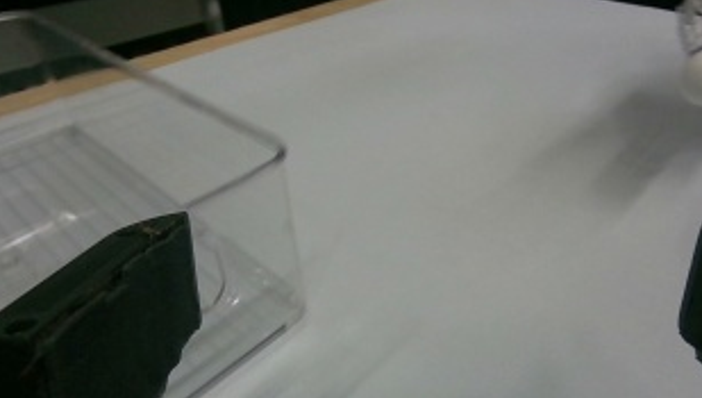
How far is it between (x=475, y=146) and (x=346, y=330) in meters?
0.165

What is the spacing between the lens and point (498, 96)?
370mm

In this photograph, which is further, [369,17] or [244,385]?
[369,17]

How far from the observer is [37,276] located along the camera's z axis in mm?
238

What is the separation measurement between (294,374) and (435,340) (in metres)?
0.056

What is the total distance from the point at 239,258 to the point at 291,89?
0.818 feet

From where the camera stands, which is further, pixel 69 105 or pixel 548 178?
pixel 69 105

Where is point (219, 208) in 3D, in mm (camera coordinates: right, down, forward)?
(-38, 3, 149)

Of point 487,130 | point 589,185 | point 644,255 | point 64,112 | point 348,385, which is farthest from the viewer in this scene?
point 64,112

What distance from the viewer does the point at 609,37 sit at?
46.9 cm

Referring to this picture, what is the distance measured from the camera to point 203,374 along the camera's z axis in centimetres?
17.9

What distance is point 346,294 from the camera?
21.7 cm

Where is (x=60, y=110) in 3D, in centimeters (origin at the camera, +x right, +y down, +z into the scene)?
(-20.1, -6.1, 36.2)

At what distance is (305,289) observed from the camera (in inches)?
8.66

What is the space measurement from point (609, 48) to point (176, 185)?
15.81 inches

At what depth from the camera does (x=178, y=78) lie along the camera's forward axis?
0.423 meters

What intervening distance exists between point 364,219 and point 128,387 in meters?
0.192

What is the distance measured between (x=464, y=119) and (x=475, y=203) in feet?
0.324

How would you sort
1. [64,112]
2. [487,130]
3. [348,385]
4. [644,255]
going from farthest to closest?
[64,112], [487,130], [644,255], [348,385]

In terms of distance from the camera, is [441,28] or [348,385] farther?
[441,28]

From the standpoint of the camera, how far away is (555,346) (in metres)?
0.188

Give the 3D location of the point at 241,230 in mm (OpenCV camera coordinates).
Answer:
(-34, 10, 160)

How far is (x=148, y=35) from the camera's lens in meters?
1.634
